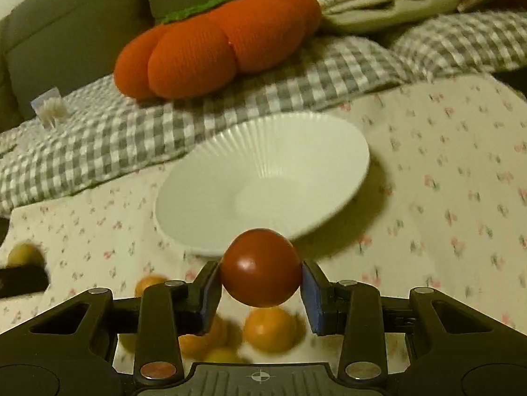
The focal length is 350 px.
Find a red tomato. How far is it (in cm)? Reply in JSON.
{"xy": [259, 269], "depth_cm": 13.0}
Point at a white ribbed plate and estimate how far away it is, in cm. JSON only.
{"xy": [283, 174], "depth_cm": 37.0}
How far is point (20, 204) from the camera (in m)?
0.521
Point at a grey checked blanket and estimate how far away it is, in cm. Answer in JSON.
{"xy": [111, 137], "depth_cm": 50.2}
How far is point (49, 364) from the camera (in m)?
0.052
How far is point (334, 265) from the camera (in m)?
0.262
